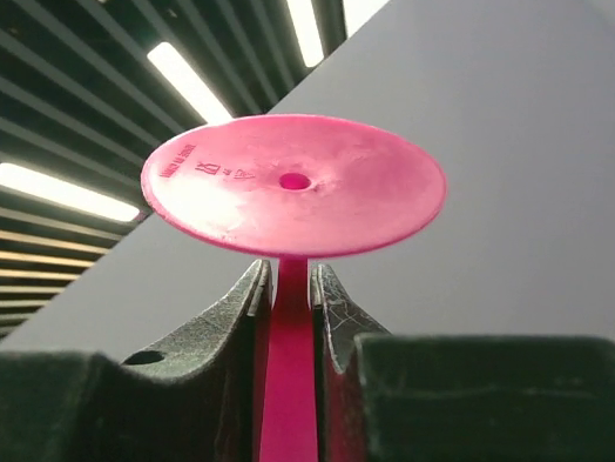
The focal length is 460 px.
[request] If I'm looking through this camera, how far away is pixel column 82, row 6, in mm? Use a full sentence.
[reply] Seen from the camera, pixel column 82, row 6 lies at a depth of 1769 millimeters.
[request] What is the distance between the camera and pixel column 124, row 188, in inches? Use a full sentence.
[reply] Pixel column 124, row 188 lies at roughly 123.4 inches from the camera.
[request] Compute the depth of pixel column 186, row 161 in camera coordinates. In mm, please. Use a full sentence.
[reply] Pixel column 186, row 161 lies at roughly 118 millimeters from the camera.
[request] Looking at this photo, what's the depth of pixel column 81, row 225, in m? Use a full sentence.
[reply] The camera sees pixel column 81, row 225 at a depth of 3.143 meters.
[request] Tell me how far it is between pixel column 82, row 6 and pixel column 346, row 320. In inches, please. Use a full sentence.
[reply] A string stretched from pixel column 82, row 6 to pixel column 346, row 320 would measure 82.5 inches.
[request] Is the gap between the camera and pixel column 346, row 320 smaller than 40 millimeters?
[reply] No.
